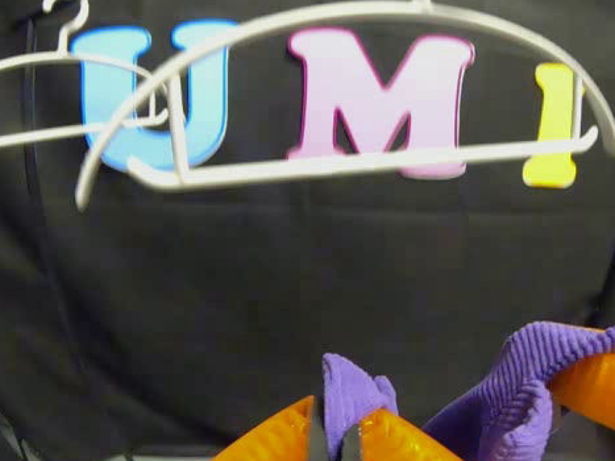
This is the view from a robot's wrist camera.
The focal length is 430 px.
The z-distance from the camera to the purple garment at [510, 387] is 174 mm.
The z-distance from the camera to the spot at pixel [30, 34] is 413 mm.
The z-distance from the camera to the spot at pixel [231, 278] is 796 mm.
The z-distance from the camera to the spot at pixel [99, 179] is 710 mm.
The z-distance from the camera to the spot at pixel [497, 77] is 676 mm.
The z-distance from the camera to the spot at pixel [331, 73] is 678 mm.
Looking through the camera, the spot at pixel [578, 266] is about 859 mm away.
